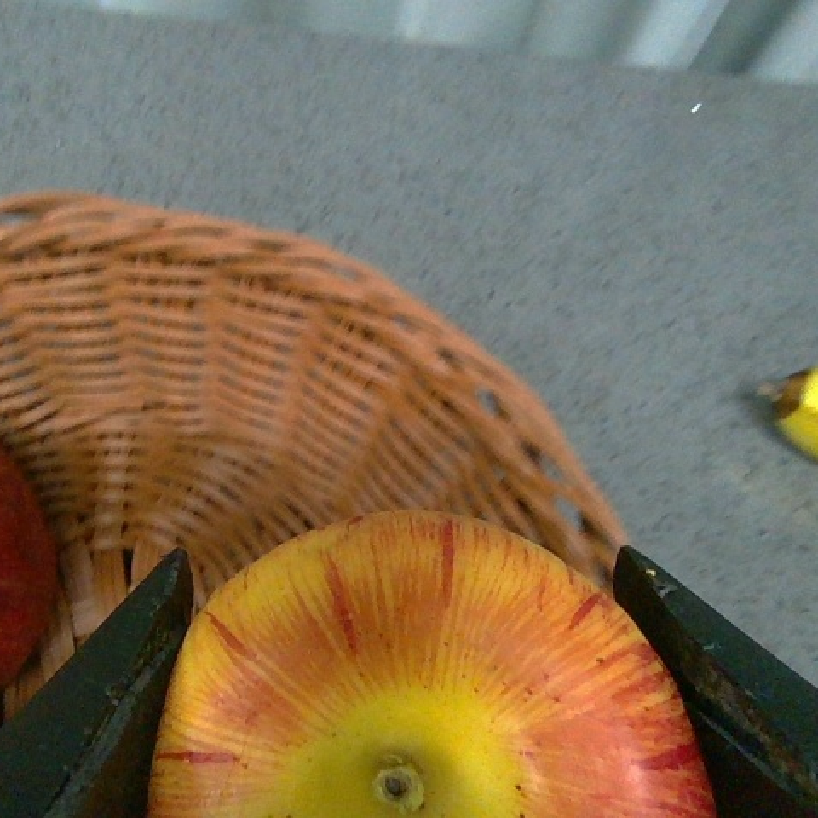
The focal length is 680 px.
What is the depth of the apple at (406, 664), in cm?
7.7
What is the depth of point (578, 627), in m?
0.073
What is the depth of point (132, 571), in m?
0.182
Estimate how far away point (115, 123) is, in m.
0.276
